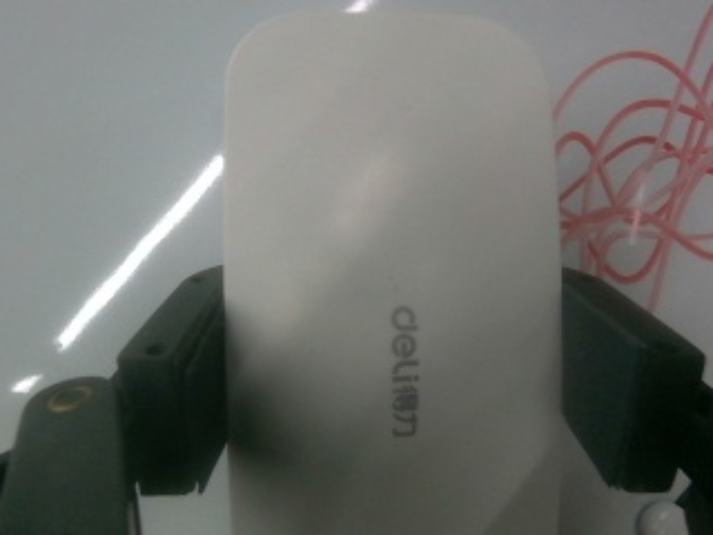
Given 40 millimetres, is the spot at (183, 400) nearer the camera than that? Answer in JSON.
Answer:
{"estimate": false}
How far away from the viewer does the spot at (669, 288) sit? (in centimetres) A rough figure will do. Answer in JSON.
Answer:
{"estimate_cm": 12}
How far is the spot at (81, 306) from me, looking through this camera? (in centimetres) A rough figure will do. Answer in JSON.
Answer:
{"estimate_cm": 12}
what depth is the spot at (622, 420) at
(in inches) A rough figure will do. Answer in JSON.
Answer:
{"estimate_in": 3}
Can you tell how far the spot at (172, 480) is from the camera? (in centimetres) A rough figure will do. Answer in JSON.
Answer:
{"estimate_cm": 7}
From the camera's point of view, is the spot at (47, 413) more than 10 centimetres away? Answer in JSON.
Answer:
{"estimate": false}
